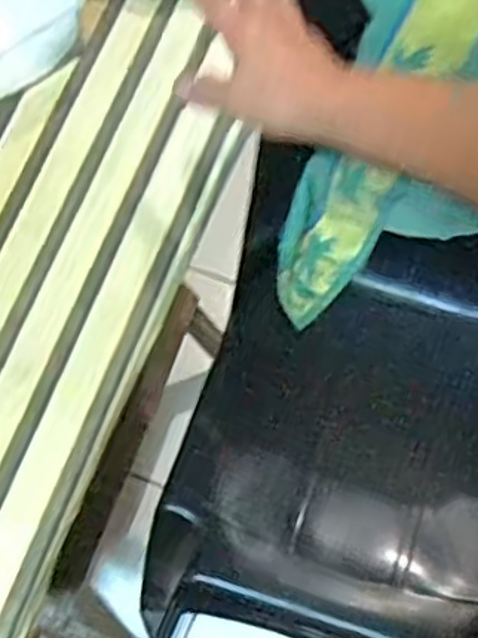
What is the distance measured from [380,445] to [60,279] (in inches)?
14.51

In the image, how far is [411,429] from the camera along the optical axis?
83.6 centimetres

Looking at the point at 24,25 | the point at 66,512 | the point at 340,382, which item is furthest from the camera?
the point at 340,382

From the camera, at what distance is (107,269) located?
65.8 centimetres

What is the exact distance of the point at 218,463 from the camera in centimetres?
80.4

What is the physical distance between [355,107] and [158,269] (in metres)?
0.22

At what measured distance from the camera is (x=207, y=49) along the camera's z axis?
0.63m

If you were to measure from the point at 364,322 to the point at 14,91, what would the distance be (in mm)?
407

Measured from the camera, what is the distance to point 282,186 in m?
0.86

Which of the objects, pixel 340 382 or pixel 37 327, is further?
pixel 340 382

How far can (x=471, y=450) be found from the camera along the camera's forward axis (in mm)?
823

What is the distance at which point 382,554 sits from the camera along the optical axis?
762 millimetres

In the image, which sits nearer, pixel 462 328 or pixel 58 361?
pixel 58 361

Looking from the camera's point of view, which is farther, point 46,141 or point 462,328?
point 462,328

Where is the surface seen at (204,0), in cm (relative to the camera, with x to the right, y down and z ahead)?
(-2.4, -21.4, 60.9)

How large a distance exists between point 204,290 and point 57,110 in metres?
0.70

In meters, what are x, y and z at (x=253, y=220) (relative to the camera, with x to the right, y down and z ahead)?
(0.014, -0.096, 0.875)

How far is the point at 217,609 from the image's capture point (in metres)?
0.86

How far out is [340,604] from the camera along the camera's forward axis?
2.514 feet

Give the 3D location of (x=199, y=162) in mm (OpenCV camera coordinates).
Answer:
(-31, -119, 676)

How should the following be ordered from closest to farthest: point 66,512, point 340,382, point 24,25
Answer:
1. point 66,512
2. point 24,25
3. point 340,382

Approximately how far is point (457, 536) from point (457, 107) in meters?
0.44

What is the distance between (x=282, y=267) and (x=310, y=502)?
0.25 m
